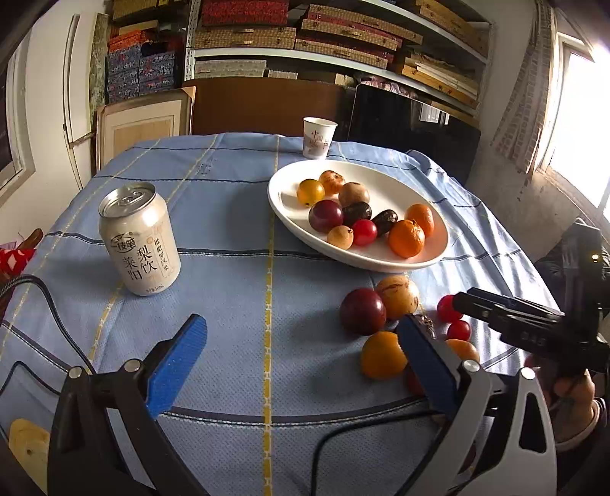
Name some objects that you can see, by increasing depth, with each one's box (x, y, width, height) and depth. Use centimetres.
- beverage can: [98, 182, 83, 114]; 13.9 cm
- orange fruit: [445, 339, 35, 23]; 14.3 cm
- orange fruit: [360, 331, 48, 49]; 14.8 cm
- dark purple fruit: [340, 288, 46, 47]; 17.3 cm
- red cherry tomato: [447, 320, 24, 21]; 18.1 cm
- orange fruit: [388, 219, 37, 39]; 24.5 cm
- red cherry tomato: [352, 219, 25, 27]; 25.1 cm
- dark purple fruit: [308, 200, 36, 33]; 25.7 cm
- dark purple fruit: [372, 209, 26, 28]; 26.2 cm
- orange fruit: [405, 203, 29, 35]; 27.3 cm
- dark purple fruit: [342, 201, 30, 26]; 27.4 cm
- white oval plate: [268, 160, 180, 112]; 38.2 cm
- white paper cup: [303, 117, 34, 42]; 43.5 cm
- blue patterned box: [139, 76, 35, 19]; 90.4 cm

